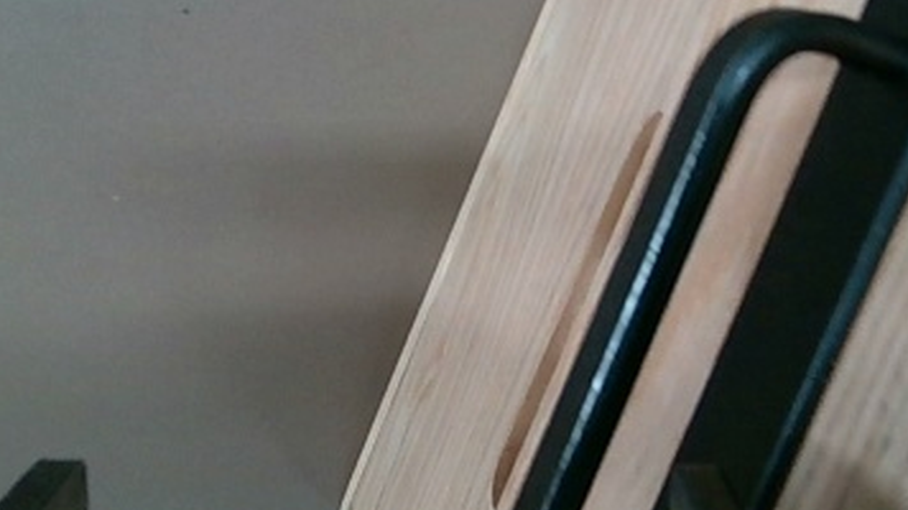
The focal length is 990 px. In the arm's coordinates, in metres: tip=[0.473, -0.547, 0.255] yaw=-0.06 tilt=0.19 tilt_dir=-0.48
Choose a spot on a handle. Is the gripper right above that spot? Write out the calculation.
Handle: pixel (644, 332)
Where the gripper would land: (307, 97)
Error right in the image: about 0.041 m
Error up in the image: about 0.019 m (measured in the arm's xy plane; from this camera angle, the point appears below the landing spot)
Image right, in the arm's axes = (cos(yaw), sin(yaw)) = (cos(-0.06), sin(-0.06)) = (0.998, -0.060)
Image up, in the arm's axes = (-sin(yaw), cos(yaw)) = (0.060, 0.998)
Move = error right * image right + error up * image up = 0.041 * (0.998, -0.060) + 0.019 * (0.060, 0.998) = (0.042, 0.017) m
New position = tip + move = (0.473, -0.547) + (0.042, 0.017) = (0.515, -0.530) m
Length of the move = sqrt(0.042^2 + 0.017^2) = 0.045 m
Lined up (within 0.02 m)? 0.045 >= 0.02, so no
